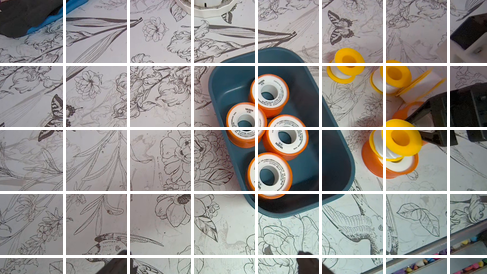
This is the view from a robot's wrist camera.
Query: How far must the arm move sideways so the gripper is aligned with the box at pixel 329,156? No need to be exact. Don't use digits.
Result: Right: eighteen centimetres.
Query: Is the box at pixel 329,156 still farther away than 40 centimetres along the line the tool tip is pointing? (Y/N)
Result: N.
